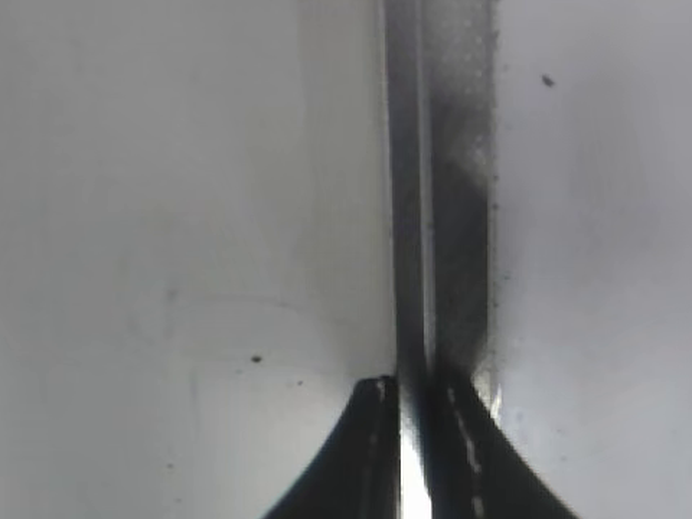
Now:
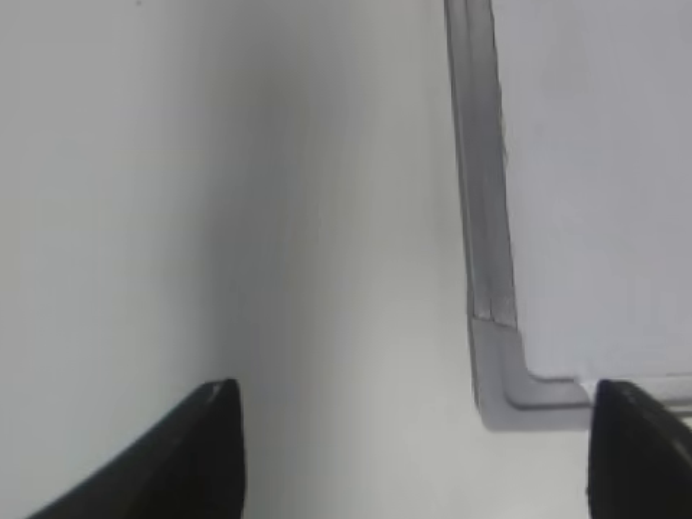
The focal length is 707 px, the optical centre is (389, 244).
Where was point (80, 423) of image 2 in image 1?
out of view
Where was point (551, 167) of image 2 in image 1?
out of view
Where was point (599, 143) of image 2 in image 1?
out of view
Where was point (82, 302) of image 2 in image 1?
out of view
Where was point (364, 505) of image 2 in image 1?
out of view
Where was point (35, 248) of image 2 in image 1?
out of view
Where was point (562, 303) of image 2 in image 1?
out of view
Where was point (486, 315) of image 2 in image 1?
out of view
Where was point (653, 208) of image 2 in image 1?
out of view
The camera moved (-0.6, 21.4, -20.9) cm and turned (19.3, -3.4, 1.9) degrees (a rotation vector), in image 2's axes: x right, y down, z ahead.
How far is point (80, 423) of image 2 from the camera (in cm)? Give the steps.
Match in image 1: out of view, so can't triangulate
Depth by eye ≈ 30.3 cm
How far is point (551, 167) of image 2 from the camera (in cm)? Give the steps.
Match in image 1: out of view, so can't triangulate
Depth by eye ≈ 30.5 cm
